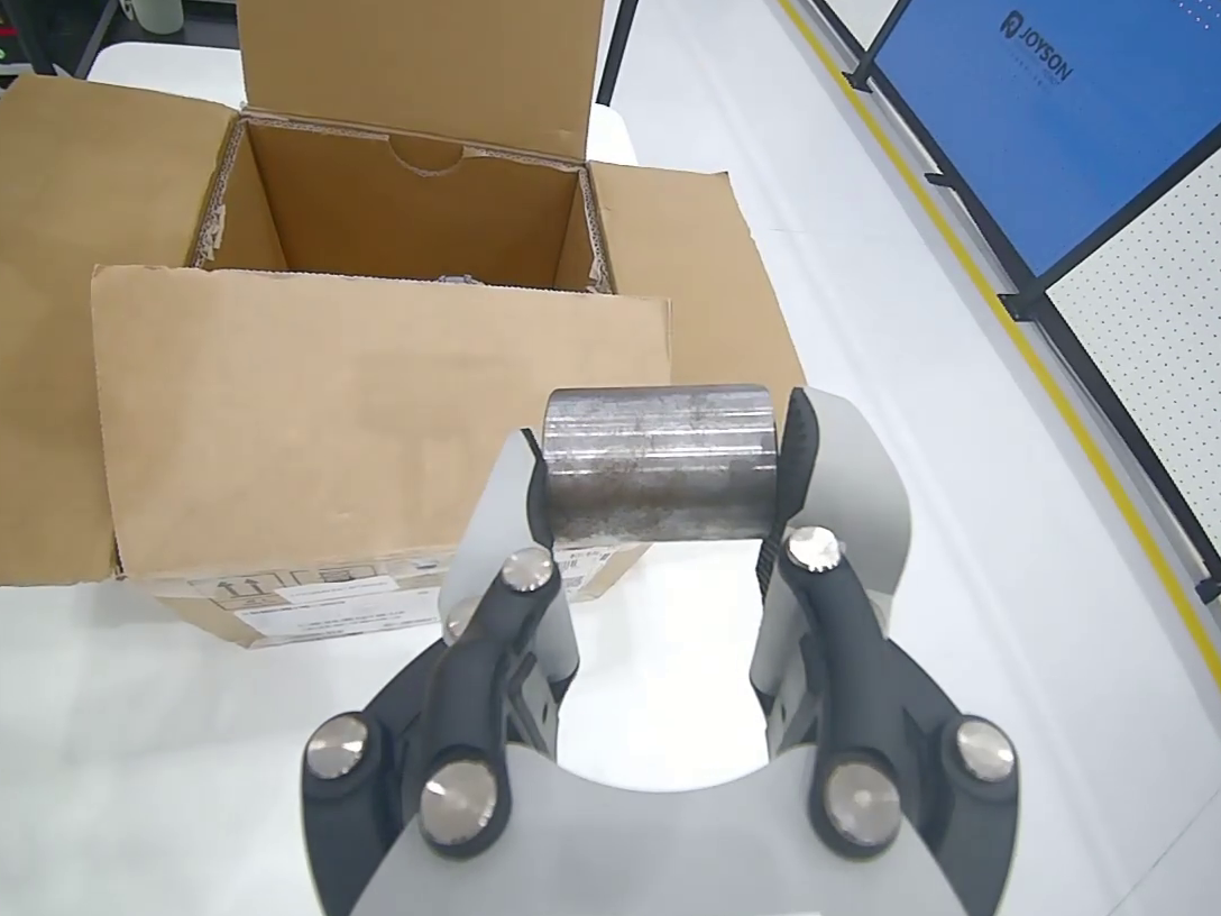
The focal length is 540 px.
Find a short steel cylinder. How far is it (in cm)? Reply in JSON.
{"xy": [655, 492], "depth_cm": 11.3}
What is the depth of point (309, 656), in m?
0.334
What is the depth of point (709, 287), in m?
0.375
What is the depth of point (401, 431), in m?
0.223
